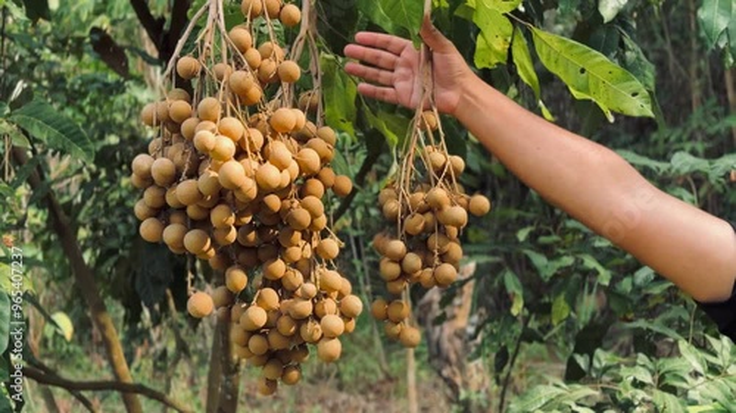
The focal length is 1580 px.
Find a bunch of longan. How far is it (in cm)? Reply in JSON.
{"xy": [421, 228], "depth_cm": 198.3}
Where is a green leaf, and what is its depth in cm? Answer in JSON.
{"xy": [592, 75], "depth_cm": 204.8}
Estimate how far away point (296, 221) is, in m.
1.849
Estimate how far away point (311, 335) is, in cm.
187.2
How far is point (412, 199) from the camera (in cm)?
200.2
